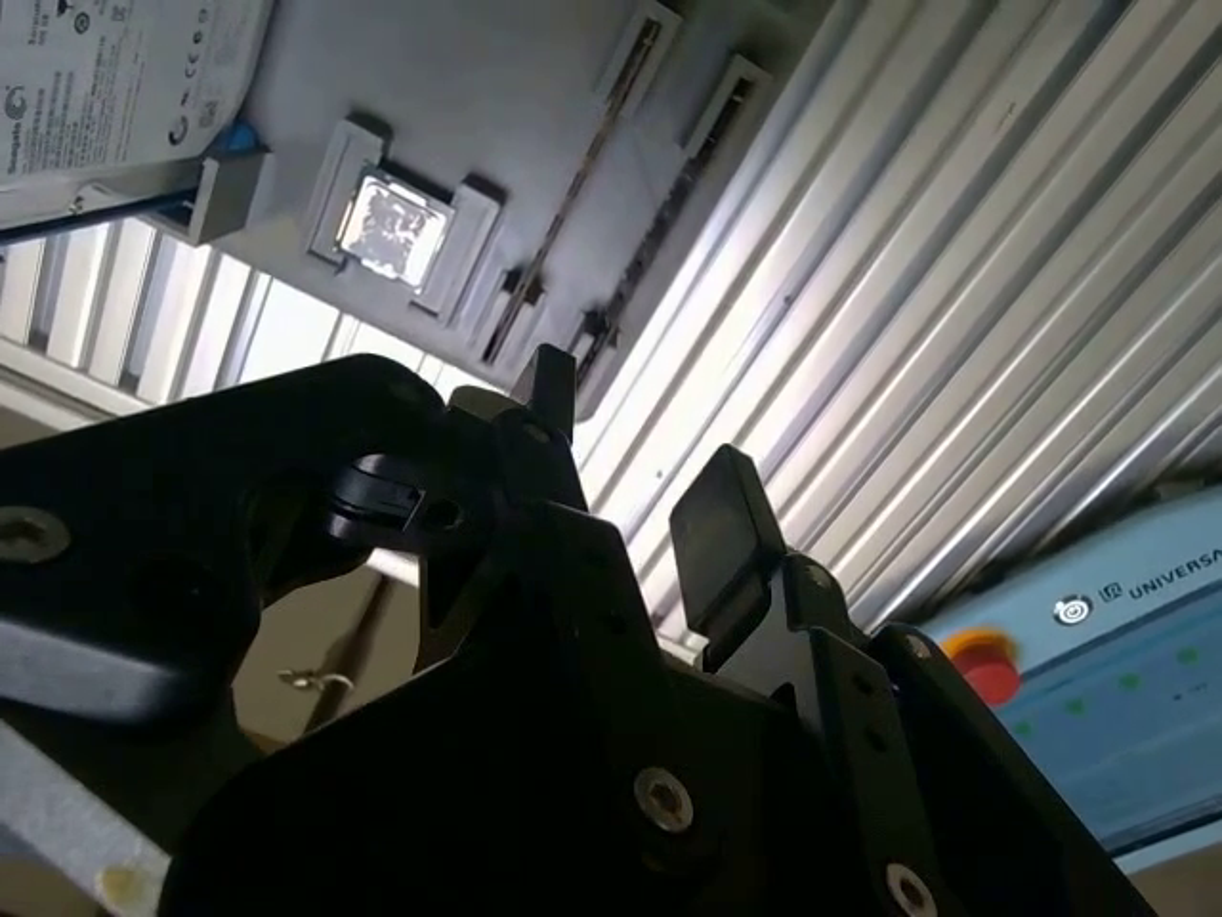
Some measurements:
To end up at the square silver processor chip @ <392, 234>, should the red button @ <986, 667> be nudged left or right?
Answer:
left
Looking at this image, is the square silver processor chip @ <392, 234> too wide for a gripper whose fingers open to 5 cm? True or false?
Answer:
false
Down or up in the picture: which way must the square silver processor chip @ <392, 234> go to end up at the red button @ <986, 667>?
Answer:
down
